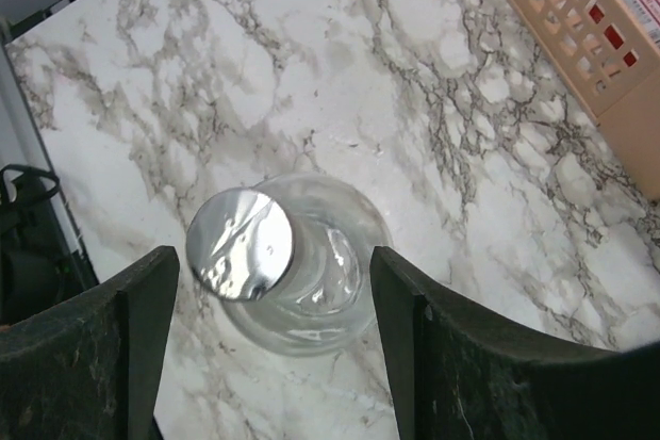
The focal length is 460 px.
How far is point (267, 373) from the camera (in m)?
0.350
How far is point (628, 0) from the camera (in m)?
0.330
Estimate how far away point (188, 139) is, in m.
0.399
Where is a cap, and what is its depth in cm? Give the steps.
Pixel: (241, 229)
Endpoints: (240, 189), (240, 299)
Apparent span = 299 − 189 = 110 px
True span ≈ 3.1 cm
Distance from the camera = focal length × true span / apparent span = 460 × 3.1 / 110 = 13.0 cm
